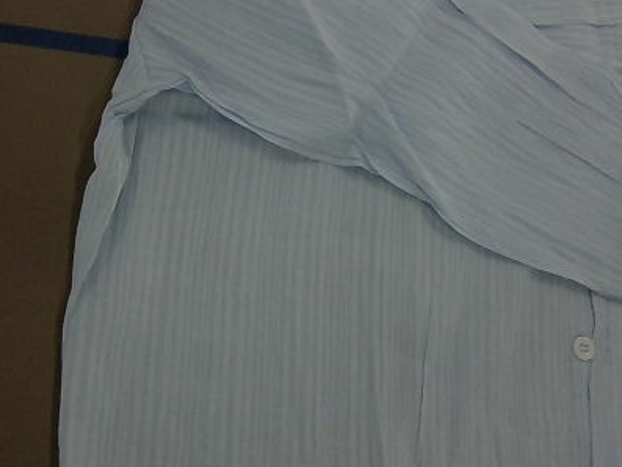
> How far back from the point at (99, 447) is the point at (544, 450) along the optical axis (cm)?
The point at (544, 450) is more remote from the camera than the point at (99, 447) by 5.5cm.
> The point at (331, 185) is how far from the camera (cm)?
Relative to the camera, the point at (331, 185) sits at a depth of 37.1cm.
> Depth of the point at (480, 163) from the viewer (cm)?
In this image, the depth of the point at (480, 163) is roughly 39.5cm.
